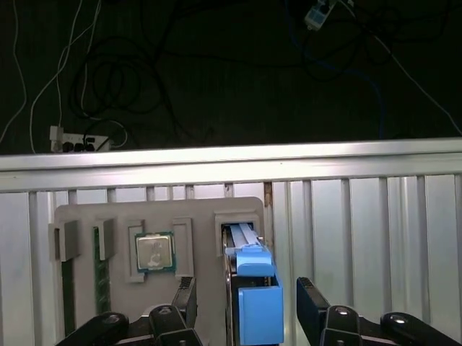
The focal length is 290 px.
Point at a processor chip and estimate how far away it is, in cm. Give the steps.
Position in the image: (154, 249)
Opposite edges: (153, 234), (155, 270)
Apparent size = √((155 − 153)² + (270 − 234)²) = 36 px
Real size ≈ 3.5 cm
Depth = focal length × real size / apparent size = 290 × 3.5 / 36 = 28.2 cm
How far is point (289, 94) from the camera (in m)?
1.135
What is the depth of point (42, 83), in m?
1.131
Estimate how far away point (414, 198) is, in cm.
29.4
